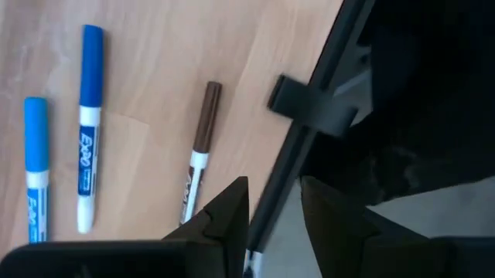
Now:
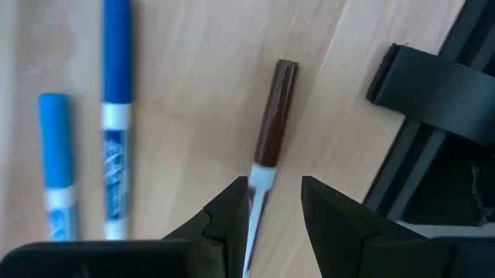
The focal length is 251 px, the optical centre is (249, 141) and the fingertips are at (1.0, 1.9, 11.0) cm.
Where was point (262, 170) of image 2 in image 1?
[199, 156]
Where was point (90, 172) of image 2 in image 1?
[62, 159]
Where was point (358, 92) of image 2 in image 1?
[262, 101]
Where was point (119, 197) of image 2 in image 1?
[89, 177]
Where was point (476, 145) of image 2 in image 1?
[338, 141]
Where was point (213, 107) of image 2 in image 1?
[162, 111]
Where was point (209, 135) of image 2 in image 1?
[160, 131]
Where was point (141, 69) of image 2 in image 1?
[109, 82]
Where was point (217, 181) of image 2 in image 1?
[166, 163]
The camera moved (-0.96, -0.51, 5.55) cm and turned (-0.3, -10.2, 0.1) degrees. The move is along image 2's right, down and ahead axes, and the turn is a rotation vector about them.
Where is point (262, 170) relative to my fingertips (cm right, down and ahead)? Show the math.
Match in image 1: (199, 156)
Lens distortion: small
Without the rotation = (199, 156) rotated by (0.3, 10.2, -0.1) degrees = (244, 154)
Disparity in x = 244 - 262 = -18 px
Pixels from centre = 244 - 249 = -5 px
Depth = (focal length × move right - pixels from centre × move ahead) / disparity = (251 × (-0.96) - (-5) × 5.55) / (-18) = (-240.96 - (-27.75)) / (-18) = -213.21 / (-18) = 11.8 cm
Right of the camera = (x - centre x) × depth / focal length = (262 - 249) × 11.8 / 251 = 0.6 cm
Down from the camera = (y - centre y) × depth / focal length = (170 - 141) × 11.8 / 251 = 1.4 cm
Offset = (right, down, depth) - fingertips = (0.6, 1.4, 11.8) - (1.0, 1.9, 11.0) = (-0.4, -0.5, 0.8) cm
Would the fingertips close on that exact spot? maybe
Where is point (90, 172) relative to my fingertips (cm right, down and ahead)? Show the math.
Match in image 1: (62, 159)
Lens distortion: small
Without the rotation = (62, 159) rotated by (0.3, 10.2, -0.1) degrees = (124, 156)
Disparity in x = 124 - 90 = 34 px
Pixels from centre = 124 - 249 = -125 px
Depth = (focal length × move right - pixels from centre × move ahead) / disparity = (251 × (-0.96) - (-125) × 5.55) / 34 = (-240.96 - (-693.75)) / 34 = 452.79 / 34 = 13.3 cm
Right of the camera = (x - centre x) × depth / focal length = (90 - 249) × 13.3 / 251 = -8.4 cm
Down from the camera = (y - centre y) × depth / focal length = (172 - 141) × 13.3 / 251 = 1.6 cm
Offset = (right, down, depth) - fingertips = (-8.4, 1.6, 13.3) - (1.0, 1.9, 11.0) = (-9.4, -0.3, 2.3) cm
Would the fingertips close on that exact spot? no
